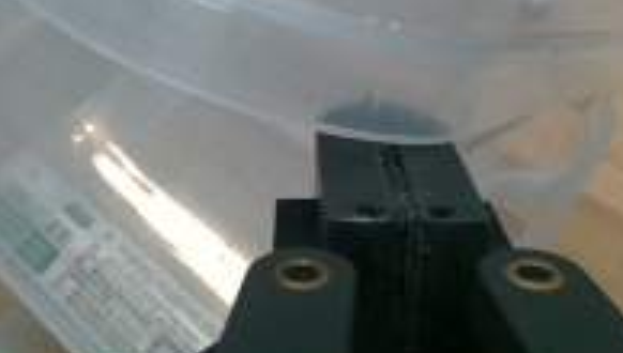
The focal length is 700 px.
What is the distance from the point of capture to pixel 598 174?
1.037 feet

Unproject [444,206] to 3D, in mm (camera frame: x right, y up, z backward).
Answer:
(16, -4, -86)

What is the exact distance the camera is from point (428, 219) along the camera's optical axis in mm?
83

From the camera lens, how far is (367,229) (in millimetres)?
83

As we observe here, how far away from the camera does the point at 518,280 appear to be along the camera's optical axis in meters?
0.074

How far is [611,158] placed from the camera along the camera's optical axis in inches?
12.59

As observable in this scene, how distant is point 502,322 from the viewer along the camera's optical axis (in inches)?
2.71

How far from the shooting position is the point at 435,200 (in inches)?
3.41

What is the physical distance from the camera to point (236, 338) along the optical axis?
65 mm

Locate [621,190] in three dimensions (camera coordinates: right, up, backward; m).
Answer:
(0.138, -0.006, -0.311)

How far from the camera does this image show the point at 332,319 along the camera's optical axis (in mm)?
68

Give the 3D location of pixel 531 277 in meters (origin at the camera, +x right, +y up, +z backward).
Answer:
(0.024, -0.011, -0.077)

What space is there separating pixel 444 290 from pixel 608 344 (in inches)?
0.89
